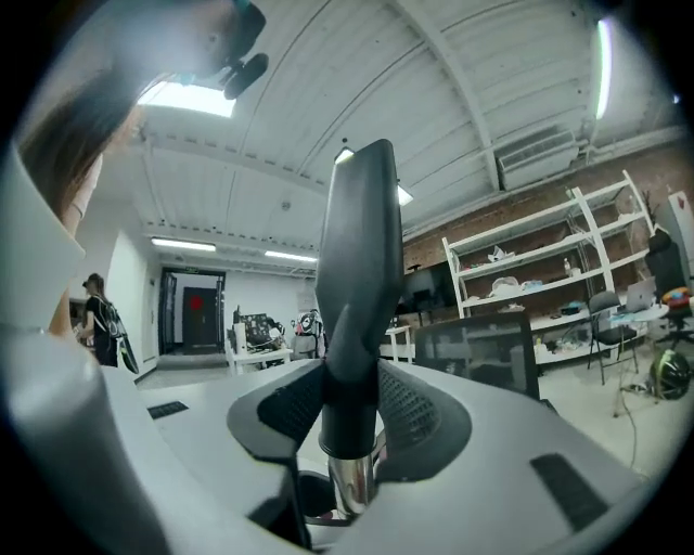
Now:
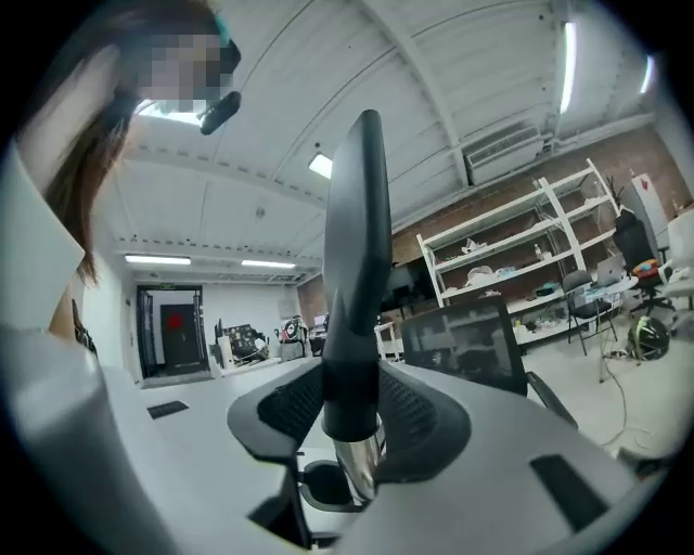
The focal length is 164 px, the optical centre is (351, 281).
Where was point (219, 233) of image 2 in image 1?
[245, 223]
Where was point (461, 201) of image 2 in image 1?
[490, 205]
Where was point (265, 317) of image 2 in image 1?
[283, 307]
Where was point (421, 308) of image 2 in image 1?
[440, 315]
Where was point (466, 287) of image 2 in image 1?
[490, 298]
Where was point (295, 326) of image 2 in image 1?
[311, 320]
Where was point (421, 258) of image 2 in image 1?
[445, 263]
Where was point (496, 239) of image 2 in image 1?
[524, 249]
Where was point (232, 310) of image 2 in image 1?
[252, 298]
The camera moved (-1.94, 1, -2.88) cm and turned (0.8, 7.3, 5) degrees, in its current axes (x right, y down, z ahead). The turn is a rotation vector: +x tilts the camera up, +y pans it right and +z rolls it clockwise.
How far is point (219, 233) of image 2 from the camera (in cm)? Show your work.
In image 1: (245, 223)
Lens distortion: too large to triangulate
Depth ≈ 257.0 cm
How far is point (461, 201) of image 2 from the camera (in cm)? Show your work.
In image 1: (490, 205)
Lens distortion: too large to triangulate
Depth ≈ 259.4 cm
